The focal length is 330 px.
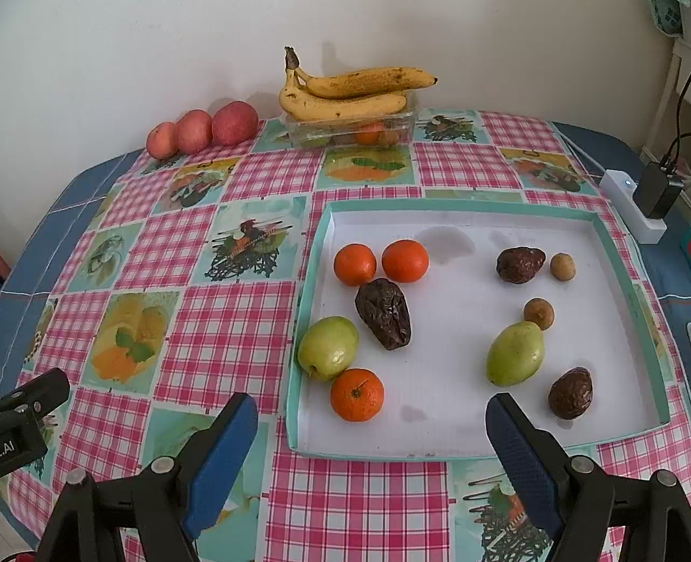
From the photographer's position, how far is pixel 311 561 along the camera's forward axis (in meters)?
0.155

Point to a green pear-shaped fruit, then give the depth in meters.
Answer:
(514, 353), 0.196 meters

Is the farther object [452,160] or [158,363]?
[452,160]

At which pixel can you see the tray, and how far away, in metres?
(479, 209), 0.304 metres

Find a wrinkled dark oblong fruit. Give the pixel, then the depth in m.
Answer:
(384, 313), 0.237 m

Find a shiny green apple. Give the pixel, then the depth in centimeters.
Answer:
(328,348), 21.6 centimeters

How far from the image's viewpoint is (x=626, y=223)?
30.3 cm

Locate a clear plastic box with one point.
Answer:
(405, 111)

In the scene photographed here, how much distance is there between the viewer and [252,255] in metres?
0.331

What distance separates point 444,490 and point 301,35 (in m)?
0.611

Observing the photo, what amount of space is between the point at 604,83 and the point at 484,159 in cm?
35.1

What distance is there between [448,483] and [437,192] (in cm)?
28.7

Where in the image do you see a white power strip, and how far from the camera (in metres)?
(629, 207), 0.295 metres

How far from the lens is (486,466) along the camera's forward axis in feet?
0.605

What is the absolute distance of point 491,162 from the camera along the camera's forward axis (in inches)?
14.96

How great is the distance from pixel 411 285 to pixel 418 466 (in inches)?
5.84

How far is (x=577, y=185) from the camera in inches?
13.28

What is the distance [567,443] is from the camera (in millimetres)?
179

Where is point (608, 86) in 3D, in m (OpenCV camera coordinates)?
(0.466, -0.375, 0.384)

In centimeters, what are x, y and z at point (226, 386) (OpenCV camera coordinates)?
(-9.7, 8.3, 24.6)

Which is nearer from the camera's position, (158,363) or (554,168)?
(158,363)

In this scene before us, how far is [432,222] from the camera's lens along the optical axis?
0.322m

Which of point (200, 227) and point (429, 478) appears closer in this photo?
point (429, 478)
